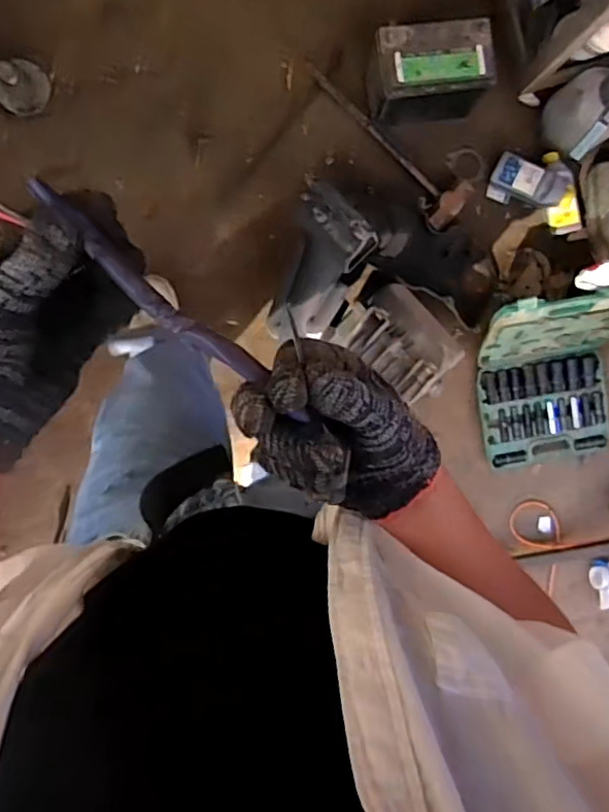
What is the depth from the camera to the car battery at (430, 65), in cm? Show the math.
Edges: (367, 71), (495, 71)
Physical size across the line of sight ≈ 27.0 cm
Size in pixels = 495 − 367 = 128 px
Focal length ≈ 620 px
Depth = focal length × physical size / size in pixels = 620 × 27.0 / 128 = 130.8 cm
